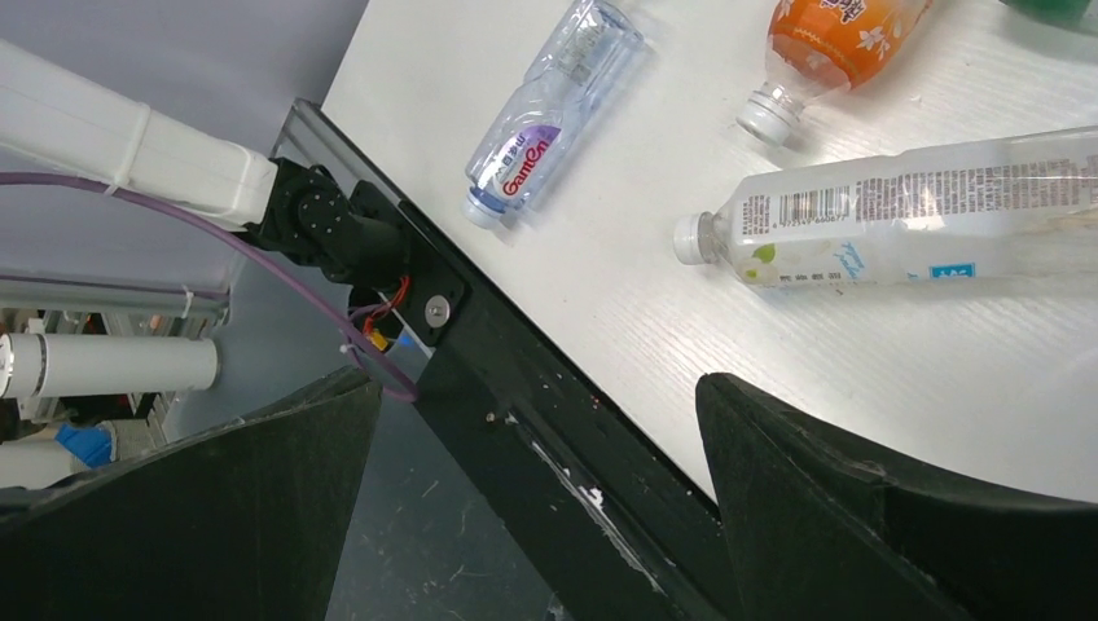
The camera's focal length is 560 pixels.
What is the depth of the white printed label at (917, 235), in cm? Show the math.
True size ≈ 4.8 cm
Endpoints: (911, 173), (922, 279)
Size in the image = √((922 − 911)² + (279 − 173)²) = 107 px
Distance from the camera = focal length × true size / size in the image = 560 × 4.8 / 107 = 25.1 cm
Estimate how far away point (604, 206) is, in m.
0.41
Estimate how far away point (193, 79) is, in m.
0.60
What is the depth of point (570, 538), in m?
0.40
